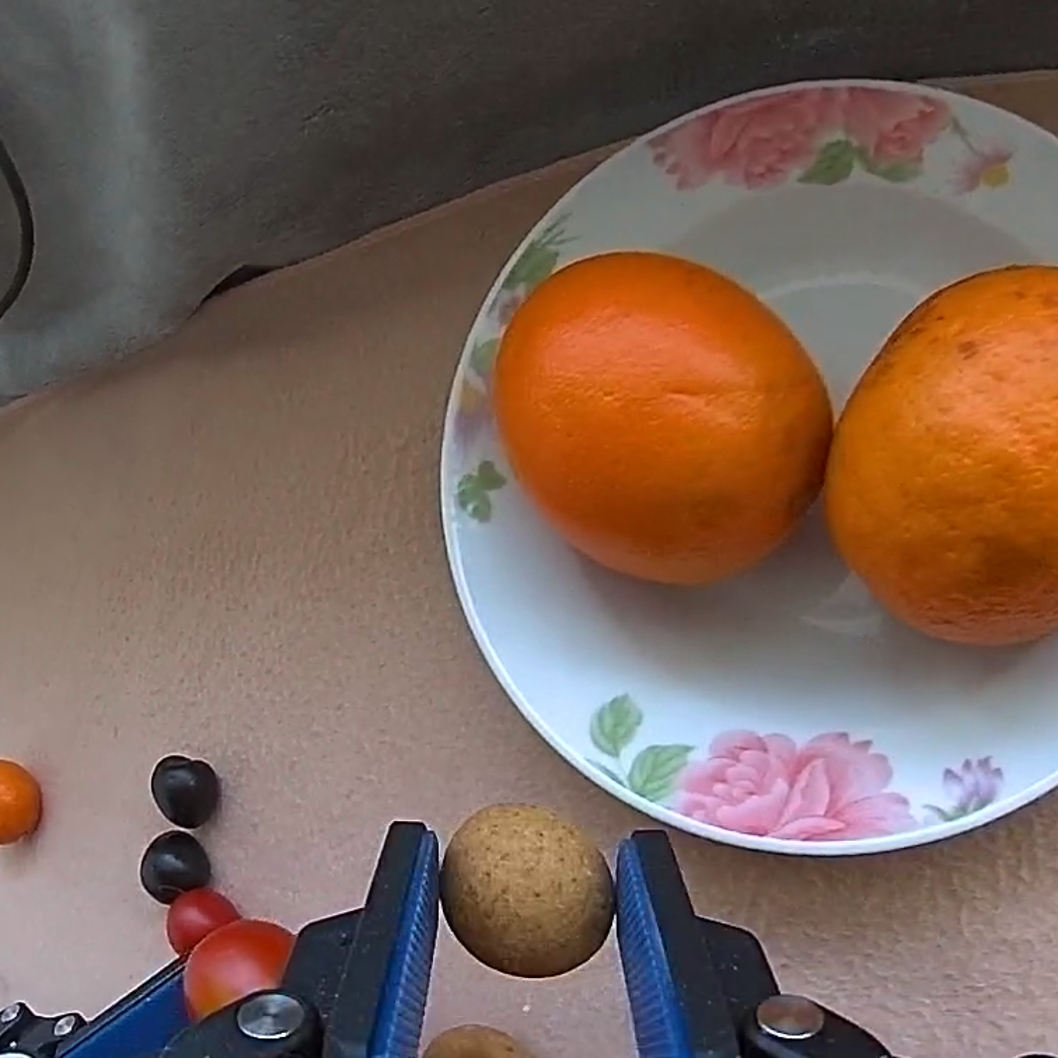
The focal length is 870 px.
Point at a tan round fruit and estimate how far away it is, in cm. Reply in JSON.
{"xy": [523, 877], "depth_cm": 11.6}
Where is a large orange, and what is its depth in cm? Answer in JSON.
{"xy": [663, 416], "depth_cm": 14.8}
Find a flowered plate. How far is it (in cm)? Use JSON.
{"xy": [764, 706], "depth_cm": 17.6}
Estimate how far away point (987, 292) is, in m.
0.12
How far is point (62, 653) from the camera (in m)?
0.33
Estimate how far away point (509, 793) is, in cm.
21.8
